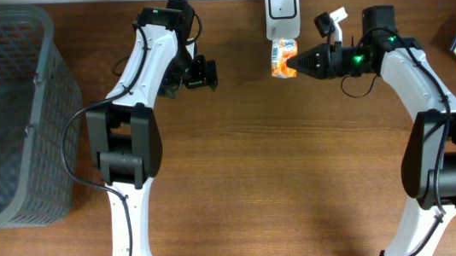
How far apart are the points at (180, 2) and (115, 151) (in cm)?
34.5
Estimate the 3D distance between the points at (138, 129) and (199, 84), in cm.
31.0
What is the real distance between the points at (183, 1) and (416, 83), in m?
0.465
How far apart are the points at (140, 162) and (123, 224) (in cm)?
12.3
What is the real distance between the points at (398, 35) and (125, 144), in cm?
53.0
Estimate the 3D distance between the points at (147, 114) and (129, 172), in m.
0.106
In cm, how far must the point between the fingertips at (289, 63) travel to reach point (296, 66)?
1.6
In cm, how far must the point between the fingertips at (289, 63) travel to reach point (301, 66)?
2.6
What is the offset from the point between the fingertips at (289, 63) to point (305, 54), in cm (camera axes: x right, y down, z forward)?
2.9, -1.7, -1.2
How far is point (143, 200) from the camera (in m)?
0.632
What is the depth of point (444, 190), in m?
0.524
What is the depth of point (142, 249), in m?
0.665
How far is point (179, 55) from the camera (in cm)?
76.7
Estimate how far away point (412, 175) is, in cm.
54.6
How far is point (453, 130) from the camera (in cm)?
54.0
